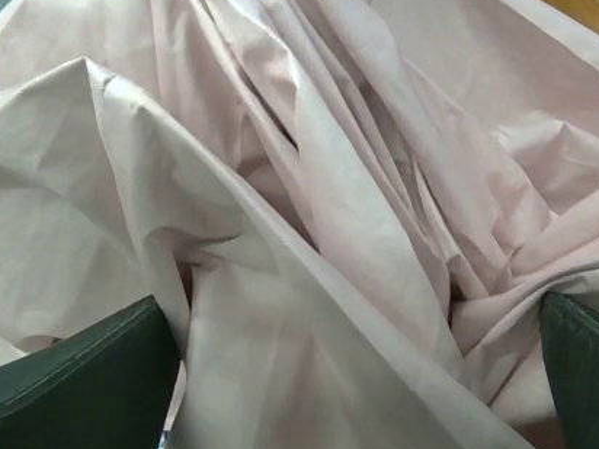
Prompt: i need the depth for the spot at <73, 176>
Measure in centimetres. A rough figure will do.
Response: Depth: 13 cm.

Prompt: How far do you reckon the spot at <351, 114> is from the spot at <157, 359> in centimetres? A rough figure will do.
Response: Looks like 6 cm.

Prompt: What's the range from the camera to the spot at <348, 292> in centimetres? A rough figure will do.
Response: Approximately 11 cm.

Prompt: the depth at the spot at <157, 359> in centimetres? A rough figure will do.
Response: Close to 13 cm.

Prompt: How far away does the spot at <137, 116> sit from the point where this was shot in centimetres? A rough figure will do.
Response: Looks like 11 cm.

